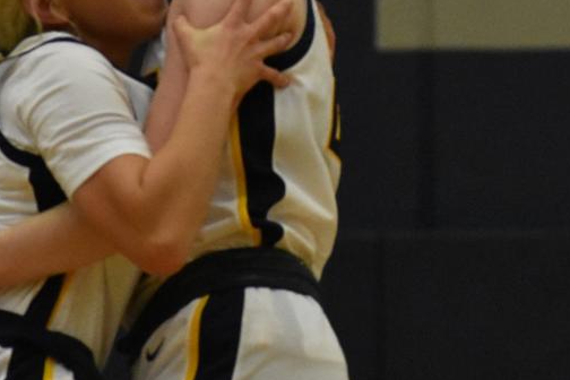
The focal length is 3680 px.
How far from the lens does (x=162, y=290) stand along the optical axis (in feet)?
16.3

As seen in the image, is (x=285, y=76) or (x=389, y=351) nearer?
(x=285, y=76)

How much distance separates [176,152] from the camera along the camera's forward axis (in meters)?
4.63

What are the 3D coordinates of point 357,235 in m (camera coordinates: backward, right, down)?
(-10.24, 0.20, 0.13)

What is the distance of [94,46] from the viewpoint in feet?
17.6

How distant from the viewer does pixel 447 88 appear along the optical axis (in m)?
10.6

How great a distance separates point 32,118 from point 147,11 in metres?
0.63

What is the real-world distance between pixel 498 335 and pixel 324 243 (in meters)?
5.10

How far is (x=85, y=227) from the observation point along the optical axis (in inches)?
184

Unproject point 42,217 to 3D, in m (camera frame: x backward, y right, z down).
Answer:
(-4.74, -0.31, 0.04)

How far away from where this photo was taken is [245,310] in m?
4.84

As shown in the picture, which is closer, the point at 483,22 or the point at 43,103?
the point at 43,103

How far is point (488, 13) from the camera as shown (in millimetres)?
10623

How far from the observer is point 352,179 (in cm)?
1061

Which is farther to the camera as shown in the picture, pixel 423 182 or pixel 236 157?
pixel 423 182

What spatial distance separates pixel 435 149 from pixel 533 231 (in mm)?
456

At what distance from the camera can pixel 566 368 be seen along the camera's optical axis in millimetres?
10232

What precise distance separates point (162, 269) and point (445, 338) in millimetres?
5651

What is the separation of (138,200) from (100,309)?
0.43 meters

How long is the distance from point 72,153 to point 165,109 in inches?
8.2

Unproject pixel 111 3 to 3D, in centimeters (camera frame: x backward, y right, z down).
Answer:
(-528, -25, -27)
